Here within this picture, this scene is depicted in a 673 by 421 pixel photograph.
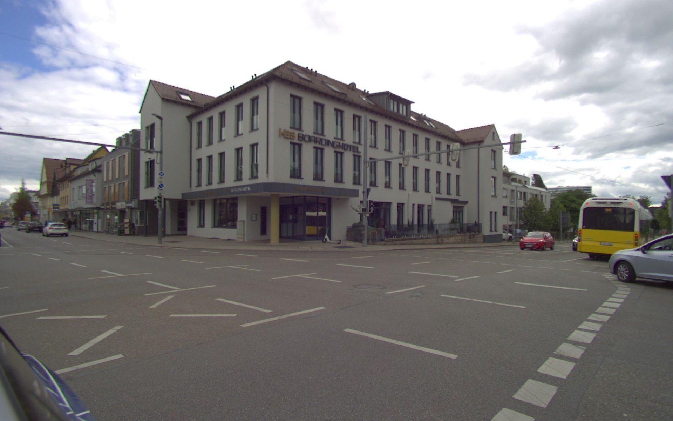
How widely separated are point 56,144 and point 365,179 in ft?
66.9

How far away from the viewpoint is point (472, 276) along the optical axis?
35.3ft

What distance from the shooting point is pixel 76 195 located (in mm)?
54274

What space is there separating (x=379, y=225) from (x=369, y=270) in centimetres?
1875

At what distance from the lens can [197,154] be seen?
30438mm

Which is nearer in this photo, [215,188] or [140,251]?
[140,251]

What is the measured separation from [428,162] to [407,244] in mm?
11183

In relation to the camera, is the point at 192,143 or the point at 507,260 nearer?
the point at 507,260

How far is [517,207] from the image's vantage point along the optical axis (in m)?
60.4

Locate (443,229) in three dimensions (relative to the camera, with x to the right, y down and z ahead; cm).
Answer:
(1176, 206, 3679)

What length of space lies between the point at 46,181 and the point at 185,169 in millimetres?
66374

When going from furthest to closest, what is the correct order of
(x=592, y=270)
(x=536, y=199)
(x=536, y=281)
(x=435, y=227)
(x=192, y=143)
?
(x=536, y=199)
(x=435, y=227)
(x=192, y=143)
(x=592, y=270)
(x=536, y=281)

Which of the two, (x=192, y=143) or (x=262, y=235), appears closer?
(x=262, y=235)

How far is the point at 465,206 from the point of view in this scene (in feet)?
128

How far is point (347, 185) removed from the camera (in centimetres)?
2732

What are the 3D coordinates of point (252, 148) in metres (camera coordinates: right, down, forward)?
(-5.50, -4.10, 24.51)

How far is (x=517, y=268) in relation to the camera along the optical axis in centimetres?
1344

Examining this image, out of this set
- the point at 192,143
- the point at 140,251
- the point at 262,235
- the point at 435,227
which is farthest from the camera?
the point at 435,227

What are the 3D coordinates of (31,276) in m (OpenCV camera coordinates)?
(-8.52, 1.87, 9.92)

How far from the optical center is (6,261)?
48.9 feet

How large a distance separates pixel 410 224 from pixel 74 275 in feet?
84.1

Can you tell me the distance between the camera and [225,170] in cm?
2680

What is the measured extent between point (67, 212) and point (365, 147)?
60229 millimetres
